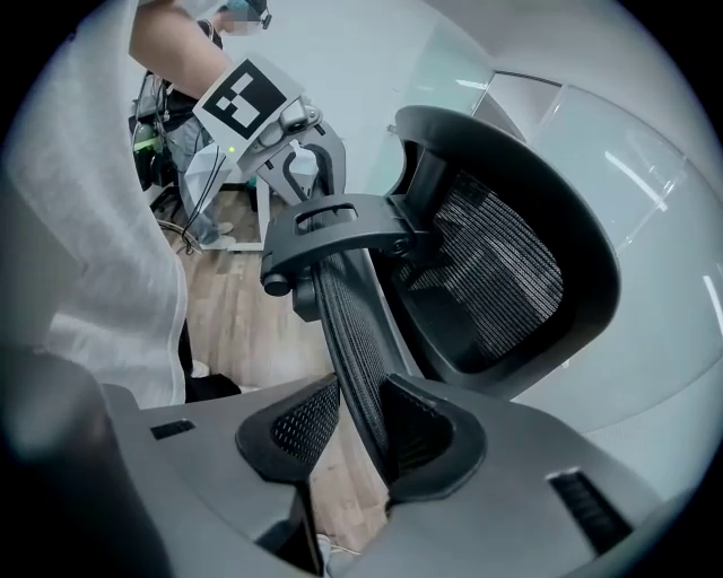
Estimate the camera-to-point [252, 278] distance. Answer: 0.949 m
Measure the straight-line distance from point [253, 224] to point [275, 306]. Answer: 0.800 m
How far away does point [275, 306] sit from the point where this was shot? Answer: 0.902 m
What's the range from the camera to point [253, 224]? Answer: 1.207 m
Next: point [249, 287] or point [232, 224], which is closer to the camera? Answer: Point [249, 287]
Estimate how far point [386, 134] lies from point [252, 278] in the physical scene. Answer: 1.740 m
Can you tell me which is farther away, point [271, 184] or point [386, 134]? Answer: Point [386, 134]
